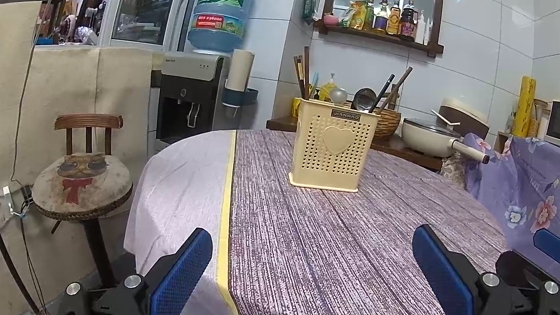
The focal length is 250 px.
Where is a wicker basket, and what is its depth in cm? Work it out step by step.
Pixel: (389, 118)
Edge pixels: (385, 138), (391, 109)
Span in the image = sqrt((391 - 385)^2 + (138 - 109)^2) = 30 px
Real span ≈ 13.0 cm
Depth = focal length * real span / span in the image = 250 * 13.0 / 30 = 108.3 cm
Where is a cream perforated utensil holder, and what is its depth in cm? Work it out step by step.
Pixel: (333, 136)
Edge pixels: (327, 189), (339, 106)
Span in the image = sqrt((339 - 327)^2 + (189 - 106)^2) = 84 px
Real span ≈ 15.3 cm
Depth = focal length * real span / span in the image = 250 * 15.3 / 84 = 45.5 cm
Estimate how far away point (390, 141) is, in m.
1.125
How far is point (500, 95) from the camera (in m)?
1.190
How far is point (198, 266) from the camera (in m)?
0.094
